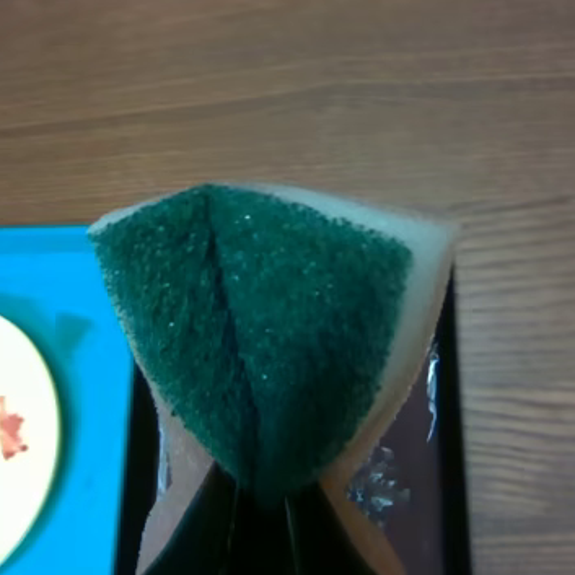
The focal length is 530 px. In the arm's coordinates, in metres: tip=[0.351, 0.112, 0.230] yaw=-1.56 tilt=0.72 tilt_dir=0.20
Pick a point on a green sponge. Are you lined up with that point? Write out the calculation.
Green sponge: pixel (256, 326)
Spot straight below the gripper: (324, 448)
Offset right in the image ≈ 0.003 m
Offset up in the image ≈ 0.024 m
Image right, in the arm's axes = (cos(yaw), sin(yaw)) = (cos(-1.56), sin(-1.56)) = (0.011, -1.000)
Image up, in the arm's axes = (-sin(yaw), cos(yaw)) = (1.000, 0.011)
Move = offset right × image right + offset up × image up = 0.003 × (0.011, -1.000) + 0.024 × (1.000, 0.011) = (0.024, -0.003) m
Target = tip + move = (0.351, 0.112) + (0.024, -0.003) = (0.375, 0.109) m
Distance to move = √(0.024² + (-0.003)²) = 0.024 m
Lined up (within 0.02 m)? 0.024 ≥ 0.02, so no
